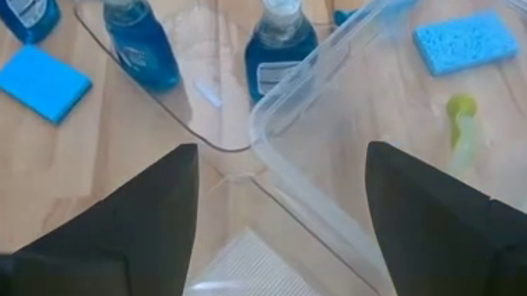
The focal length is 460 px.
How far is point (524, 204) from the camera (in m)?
0.298
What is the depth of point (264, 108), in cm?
34.2
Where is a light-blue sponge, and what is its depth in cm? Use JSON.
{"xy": [463, 43], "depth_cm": 52.2}
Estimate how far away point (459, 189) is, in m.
0.079
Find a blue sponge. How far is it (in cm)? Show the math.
Pixel: (34, 78)
Opposite edges: (27, 104), (56, 58)
Size in the image = √((56 - 27)² + (104 - 58)²) = 54 px
True size ≈ 6.4 cm
Distance from the camera = focal length × true size / size in the image = 460 × 6.4 / 54 = 54.5 cm
